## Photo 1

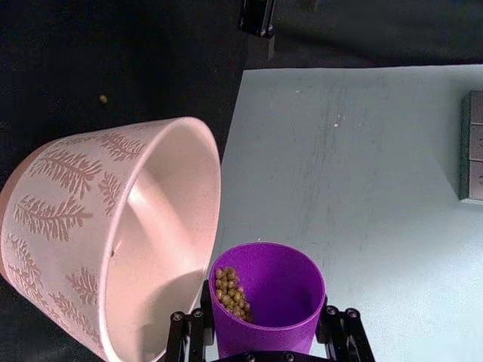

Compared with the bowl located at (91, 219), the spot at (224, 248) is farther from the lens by 63 cm.
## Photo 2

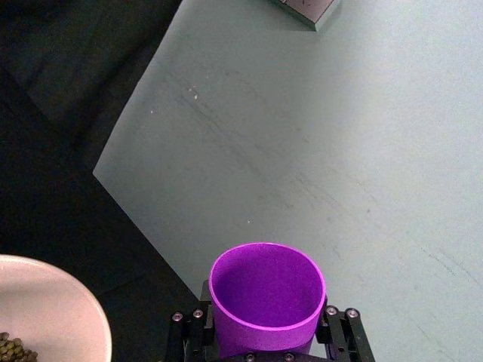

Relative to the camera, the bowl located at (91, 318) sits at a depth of 23 cm.
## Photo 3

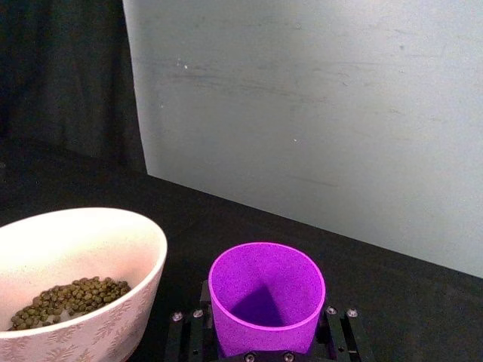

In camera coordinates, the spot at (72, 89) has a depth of 79 cm.
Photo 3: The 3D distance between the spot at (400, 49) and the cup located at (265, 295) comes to 57 cm.
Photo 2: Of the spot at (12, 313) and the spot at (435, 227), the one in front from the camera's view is the spot at (12, 313).
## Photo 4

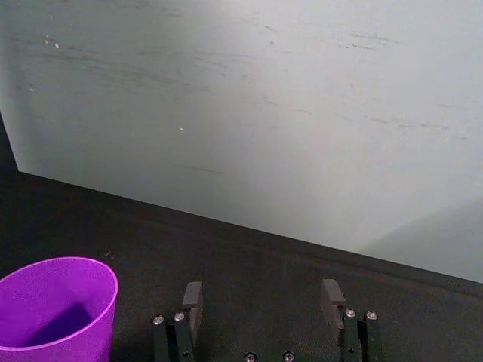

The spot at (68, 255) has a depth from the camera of 31 cm.
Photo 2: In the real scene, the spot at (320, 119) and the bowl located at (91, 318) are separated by 58 cm, point to point.
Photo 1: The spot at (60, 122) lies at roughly 17 cm from the camera.
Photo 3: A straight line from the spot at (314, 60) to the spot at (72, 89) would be 63 cm long.
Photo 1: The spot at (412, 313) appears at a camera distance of 63 cm.
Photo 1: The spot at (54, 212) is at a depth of 12 cm.
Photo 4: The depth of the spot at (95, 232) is 35 cm.
